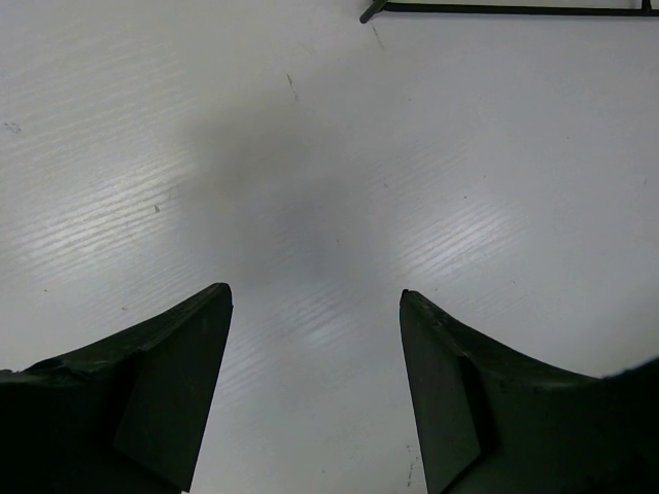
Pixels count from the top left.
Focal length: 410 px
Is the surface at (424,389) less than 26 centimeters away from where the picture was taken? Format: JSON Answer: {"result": true}
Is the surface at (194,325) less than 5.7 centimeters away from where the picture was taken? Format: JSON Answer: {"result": false}
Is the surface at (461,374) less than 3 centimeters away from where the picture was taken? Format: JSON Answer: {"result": false}
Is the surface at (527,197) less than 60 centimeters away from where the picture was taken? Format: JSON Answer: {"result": true}
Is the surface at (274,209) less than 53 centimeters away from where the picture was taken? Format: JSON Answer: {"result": true}
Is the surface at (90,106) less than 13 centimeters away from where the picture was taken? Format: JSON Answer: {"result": false}
